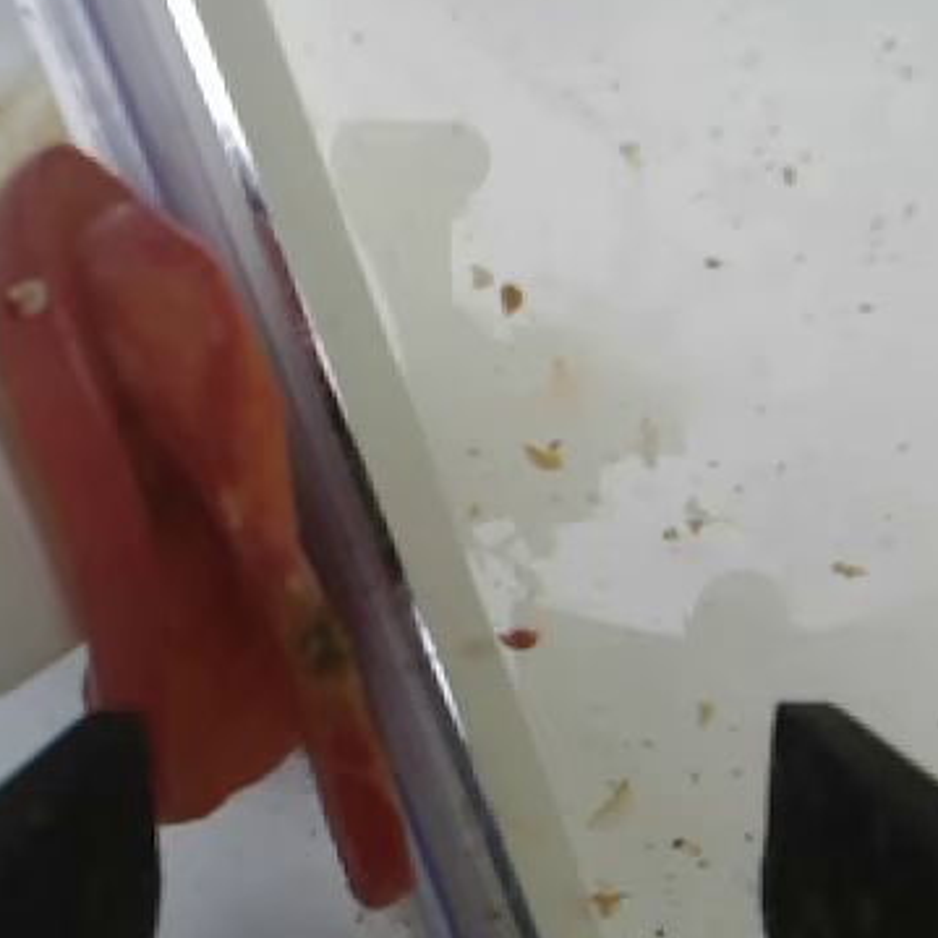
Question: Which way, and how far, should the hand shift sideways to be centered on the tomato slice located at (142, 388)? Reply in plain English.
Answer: It comes to 0.035 m left.

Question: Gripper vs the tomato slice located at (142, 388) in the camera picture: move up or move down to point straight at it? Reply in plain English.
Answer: Head up to aim at the tomato slice located at (142, 388).

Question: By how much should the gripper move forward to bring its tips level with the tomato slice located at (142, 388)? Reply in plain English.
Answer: Approximately 0.033 m.

